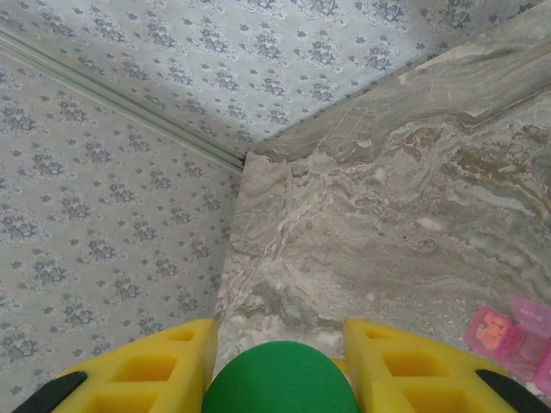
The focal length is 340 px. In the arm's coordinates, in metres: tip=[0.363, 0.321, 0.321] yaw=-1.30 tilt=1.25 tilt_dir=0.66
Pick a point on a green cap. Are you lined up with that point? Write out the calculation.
Green cap: at (280, 382)
Spot straight below the gripper: right of the picture
Offset right in the picture: about 0.009 m, ignoring height (the point only appears left of the landing spot because of the viewpoint)
Offset up in the picture: about -0.014 m
Picture right, in the arm's axes = (cos(yaw), sin(yaw)) = (cos(-1.30), sin(-1.30)) = (0.267, -0.964)
Picture up, in the arm's axes = (-sin(yaw), cos(yaw)) = (0.964, 0.267)
Move = offset right * picture right + offset up * picture up = 0.009 * (0.267, -0.964) + (-0.014) * (0.964, 0.267) = (-0.011, -0.012) m
New position = tip + move = (0.363, 0.321) + (-0.011, -0.012) = (0.352, 0.309) m
Length of the move = sqrt((-0.011)^2 + (-0.012)^2) = 0.016 m
Lined up (within 0.02 m)? 0.016 < 0.02, so yes
